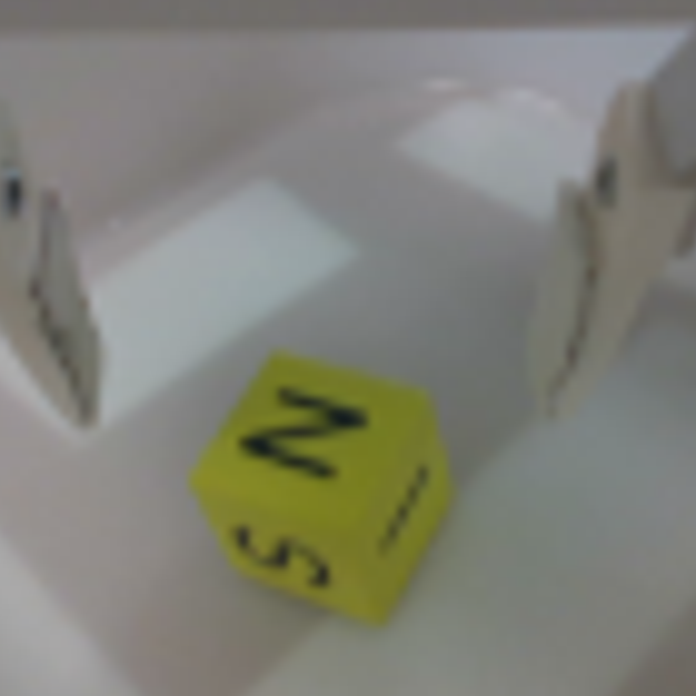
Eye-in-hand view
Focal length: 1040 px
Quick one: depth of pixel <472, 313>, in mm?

roughly 258 millimetres

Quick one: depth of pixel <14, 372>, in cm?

roughly 26.7 centimetres

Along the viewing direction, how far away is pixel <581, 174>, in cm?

roughly 29.2 centimetres

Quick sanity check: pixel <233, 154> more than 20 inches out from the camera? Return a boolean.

false

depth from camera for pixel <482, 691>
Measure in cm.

roughly 18.8 centimetres

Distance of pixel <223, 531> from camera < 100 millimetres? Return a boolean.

false

